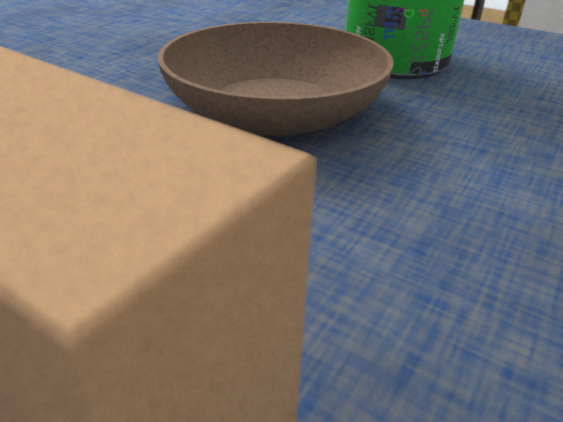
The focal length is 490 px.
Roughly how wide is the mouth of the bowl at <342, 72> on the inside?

about 11.8 cm

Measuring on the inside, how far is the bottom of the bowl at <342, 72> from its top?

about 2.8 cm

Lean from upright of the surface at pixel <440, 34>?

about 0 deg

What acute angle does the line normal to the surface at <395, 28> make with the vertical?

about 90 deg

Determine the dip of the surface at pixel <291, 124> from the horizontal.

about 51 deg

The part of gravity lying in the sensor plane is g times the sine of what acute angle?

about 54 deg

